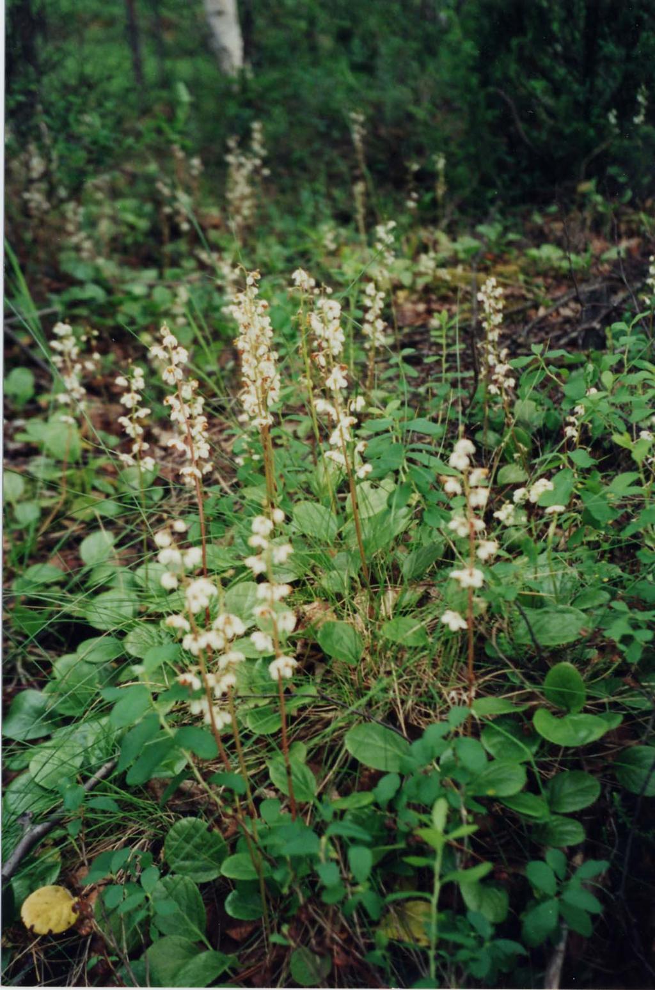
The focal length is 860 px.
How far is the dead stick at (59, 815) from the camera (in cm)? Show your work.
Endpoints: (113, 759), (1, 878)
Physical size ≈ 10.0 cm
Size in pixels = √((113 - 1)² + (878 - 759)²) = 163 px
Depth = focal length · physical size / size in pixels = 860 · 10.0 / 163 = 52.8 cm
